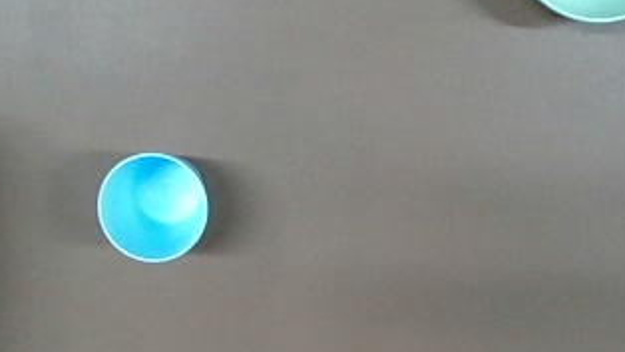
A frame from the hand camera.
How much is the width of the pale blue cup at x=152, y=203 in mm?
83
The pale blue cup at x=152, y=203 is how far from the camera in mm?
613
